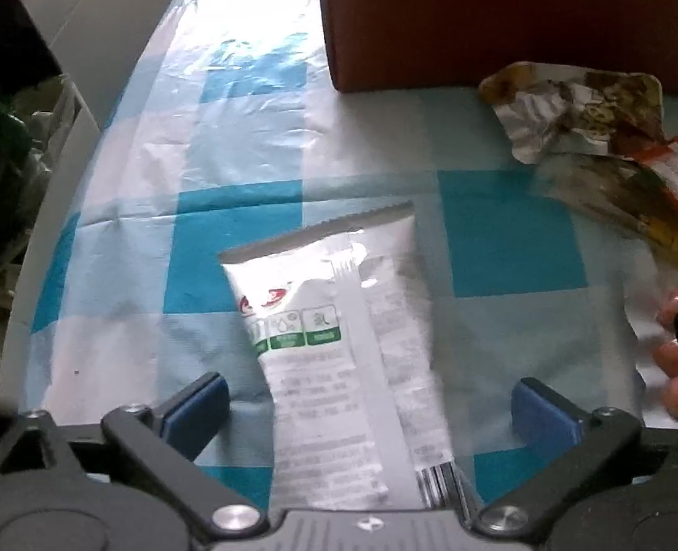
[INFO] Distance (the surface at x=492, y=13, the surface at x=523, y=187): 7.7 cm
[INFO] Distance (the surface at x=652, y=224, the surface at x=400, y=281): 11.5 cm
[INFO] Distance (the surface at x=503, y=460, the surface at x=425, y=113): 15.0 cm
[INFO] the surface at x=400, y=281 distance from lens: 14.5 cm
[INFO] distance from camera to the surface at x=492, y=13: 16.4 cm
[INFO] nearer the camera, the surface at x=158, y=320 or the surface at x=425, y=113: the surface at x=158, y=320
[INFO] sensor-to-surface at x=652, y=224 distance: 15.8 cm
